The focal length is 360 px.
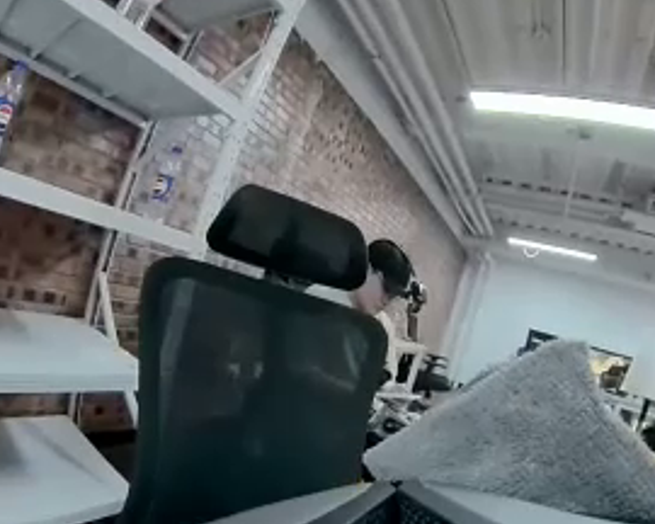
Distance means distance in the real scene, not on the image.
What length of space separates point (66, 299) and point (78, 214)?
30.37 inches

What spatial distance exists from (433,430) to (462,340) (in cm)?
561.7

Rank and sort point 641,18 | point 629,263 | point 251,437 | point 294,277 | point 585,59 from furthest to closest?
1. point 629,263
2. point 585,59
3. point 641,18
4. point 294,277
5. point 251,437

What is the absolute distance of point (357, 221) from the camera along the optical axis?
3061 mm

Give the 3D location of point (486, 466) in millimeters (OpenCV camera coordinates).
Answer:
(45, 60, 90)

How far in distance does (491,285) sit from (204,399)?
17.598 ft

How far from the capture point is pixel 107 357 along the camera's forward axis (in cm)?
102.9

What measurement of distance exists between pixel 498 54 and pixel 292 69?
152.2cm

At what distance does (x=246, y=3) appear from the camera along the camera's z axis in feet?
3.89

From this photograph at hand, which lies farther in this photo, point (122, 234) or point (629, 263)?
point (629, 263)

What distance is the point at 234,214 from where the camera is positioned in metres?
0.75

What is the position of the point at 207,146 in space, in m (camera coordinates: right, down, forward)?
(-0.590, -0.566, 1.776)

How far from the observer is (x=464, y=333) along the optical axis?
5241mm

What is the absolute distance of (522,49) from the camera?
221.8 cm

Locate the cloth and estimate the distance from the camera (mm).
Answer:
(544, 435), 85 mm

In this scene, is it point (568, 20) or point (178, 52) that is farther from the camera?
point (568, 20)

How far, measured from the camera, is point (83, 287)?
4.585ft

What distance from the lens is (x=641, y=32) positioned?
1.56m
